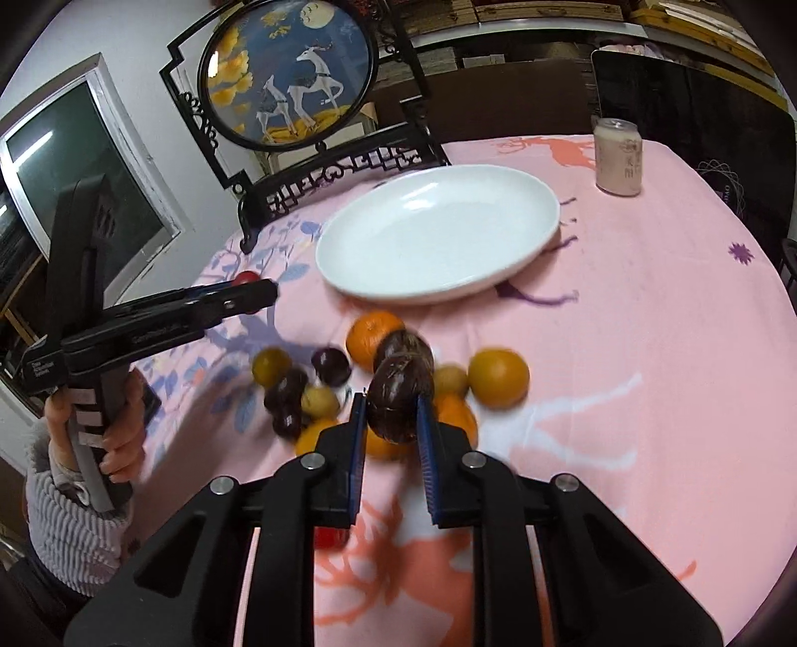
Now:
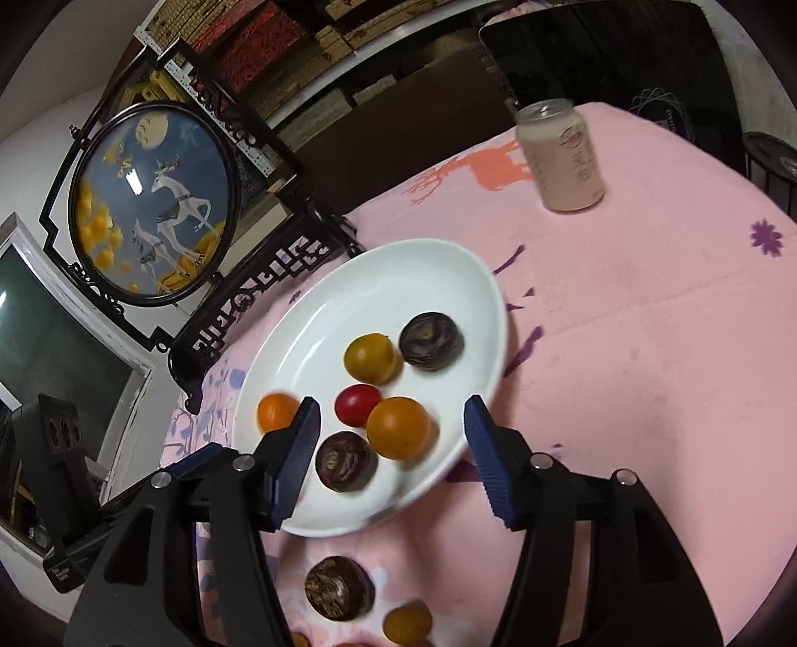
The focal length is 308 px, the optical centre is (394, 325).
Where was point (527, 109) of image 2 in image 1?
[606, 119]
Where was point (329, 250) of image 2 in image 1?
[422, 161]
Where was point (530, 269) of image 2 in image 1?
[575, 210]
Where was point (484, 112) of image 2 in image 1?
[570, 117]
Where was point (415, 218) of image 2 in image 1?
[498, 162]
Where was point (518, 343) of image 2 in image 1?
[559, 238]
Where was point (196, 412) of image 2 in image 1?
[247, 251]
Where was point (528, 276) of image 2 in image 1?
[573, 213]
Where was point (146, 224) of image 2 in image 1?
[279, 81]
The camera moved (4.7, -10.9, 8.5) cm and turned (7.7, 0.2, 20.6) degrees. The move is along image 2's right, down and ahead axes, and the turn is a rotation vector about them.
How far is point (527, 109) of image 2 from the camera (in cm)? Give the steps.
Same point in image 1: (606, 119)
Lens distortion: too large to triangulate
Depth ≈ 19.4 cm
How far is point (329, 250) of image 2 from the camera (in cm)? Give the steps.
Same point in image 1: (422, 161)
Lens distortion: too large to triangulate
Depth ≈ 42.3 cm
